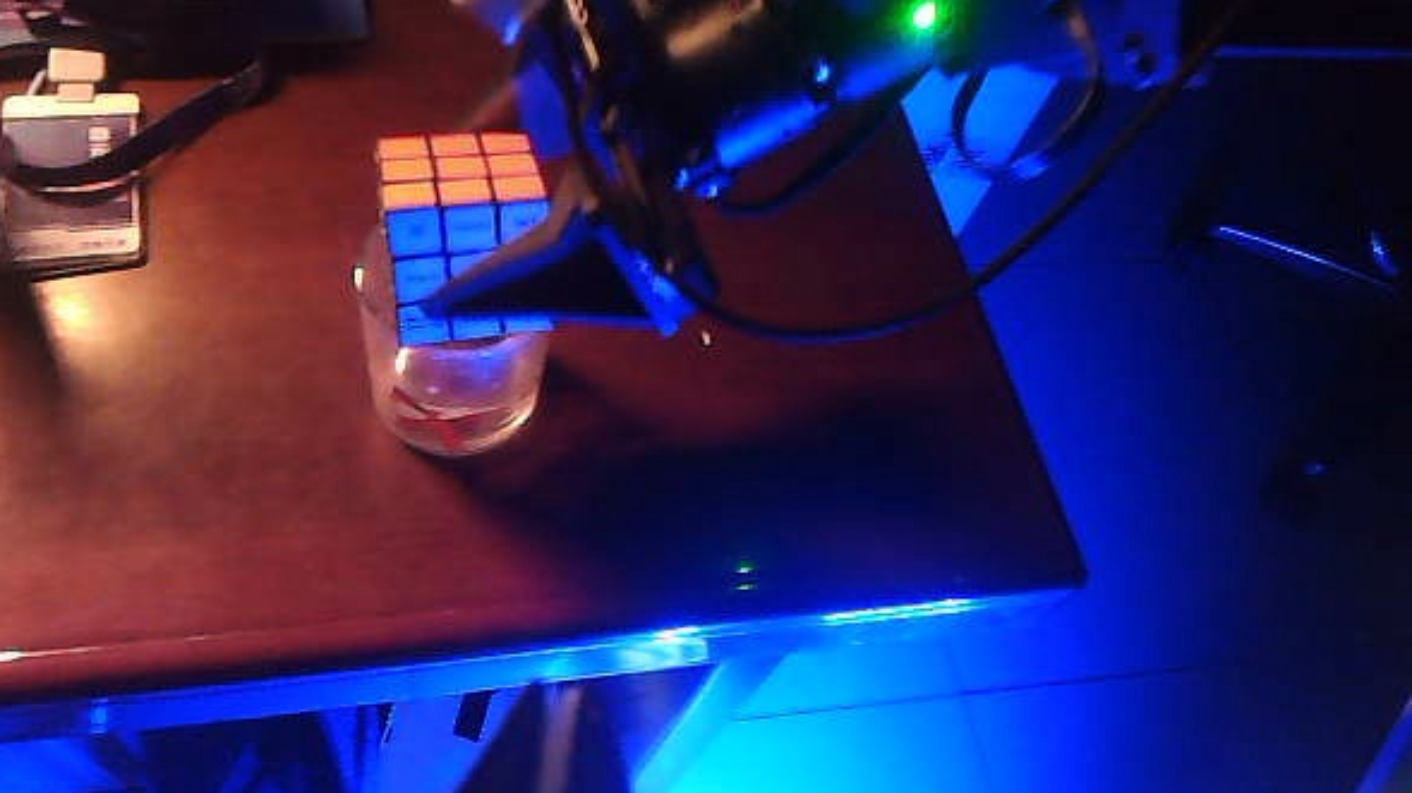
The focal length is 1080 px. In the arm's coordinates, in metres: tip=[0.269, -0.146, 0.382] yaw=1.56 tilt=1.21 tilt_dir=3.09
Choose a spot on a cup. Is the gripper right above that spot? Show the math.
Cup: at (456, 396)
Going straight down, the gripper lands: below the picture
Gap right in the picture ≈ -0.044 m
Gap up in the picture ≈ 0.212 m
Picture right, in the arm's axes = (cos(yaw), sin(yaw)) = (cos(1.56), sin(1.56)) = (0.011, 1.000)
Picture up, in the arm's axes = (-sin(yaw), cos(yaw)) = (-1.000, 0.011)
Move = gap right · picture right + gap up · picture up = -0.044 · (0.011, 1.000) + 0.212 · (-1.000, 0.011) = (-0.212, -0.042) m
Target = tip + move = (0.269, -0.146) + (-0.212, -0.042) = (0.057, -0.188) m
Length of the move = √((-0.212)² + (-0.042)²) = 0.216 m
Lined up (within 0.02 m)? 0.216 ≥ 0.02, so no
